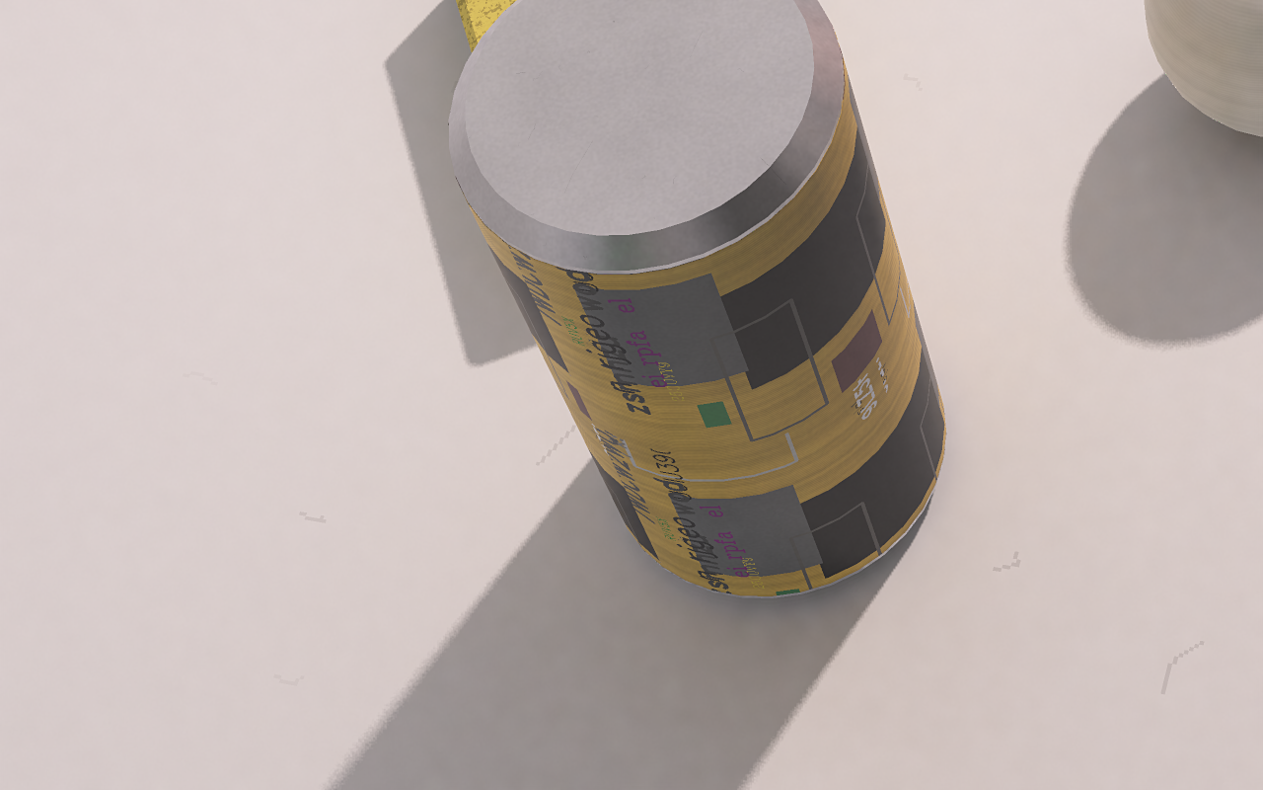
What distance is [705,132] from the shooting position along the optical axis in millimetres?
489

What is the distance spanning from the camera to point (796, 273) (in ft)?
1.63

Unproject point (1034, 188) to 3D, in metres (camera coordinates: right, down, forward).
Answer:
(0.081, -0.041, 0.616)

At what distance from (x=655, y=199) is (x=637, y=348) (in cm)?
3.0

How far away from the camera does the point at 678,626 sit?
0.58 metres

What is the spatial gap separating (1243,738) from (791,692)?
83 millimetres

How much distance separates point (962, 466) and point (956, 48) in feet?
0.33

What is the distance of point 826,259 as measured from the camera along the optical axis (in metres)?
0.50

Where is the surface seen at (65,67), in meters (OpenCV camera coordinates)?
(-0.128, -0.074, 0.694)

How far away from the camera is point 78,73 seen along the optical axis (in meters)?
0.69

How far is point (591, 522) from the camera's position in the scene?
0.60m

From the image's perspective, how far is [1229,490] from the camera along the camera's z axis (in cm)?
57.2

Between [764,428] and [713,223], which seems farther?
[764,428]

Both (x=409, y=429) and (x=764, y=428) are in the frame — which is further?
(x=409, y=429)

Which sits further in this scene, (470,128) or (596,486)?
(596,486)

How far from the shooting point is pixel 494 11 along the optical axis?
63.8 cm

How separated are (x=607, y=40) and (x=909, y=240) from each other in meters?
0.13
